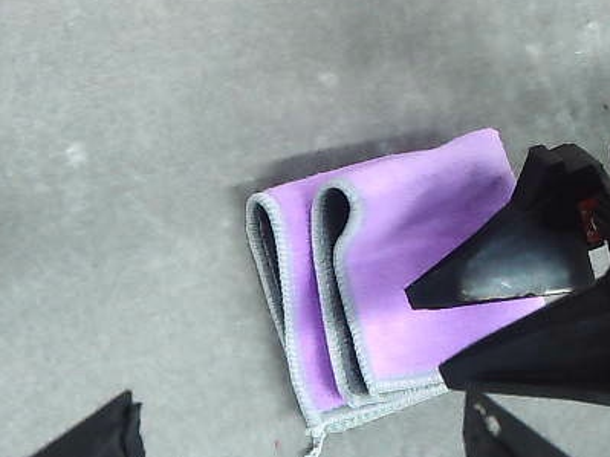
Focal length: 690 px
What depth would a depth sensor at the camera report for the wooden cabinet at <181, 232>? No wooden cabinet visible.
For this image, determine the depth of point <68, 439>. About 10.3 cm.
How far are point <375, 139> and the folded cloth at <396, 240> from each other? About 5.8 cm.
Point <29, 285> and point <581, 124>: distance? About 30.5 cm.
